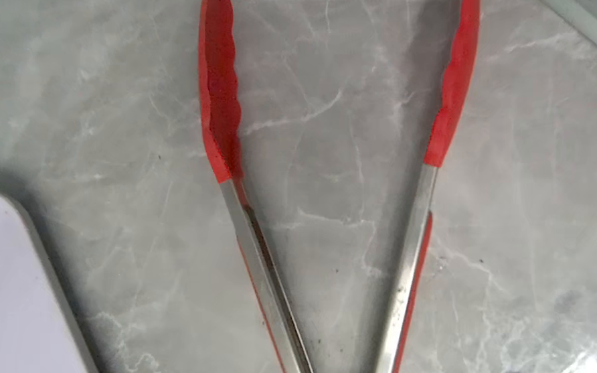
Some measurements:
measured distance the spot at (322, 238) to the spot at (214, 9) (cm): 11.5
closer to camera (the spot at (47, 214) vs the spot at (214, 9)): spot at (214, 9)
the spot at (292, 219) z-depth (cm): 22.2
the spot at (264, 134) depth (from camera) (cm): 22.5
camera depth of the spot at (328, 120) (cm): 21.9
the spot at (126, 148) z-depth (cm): 24.0
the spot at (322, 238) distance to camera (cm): 21.9
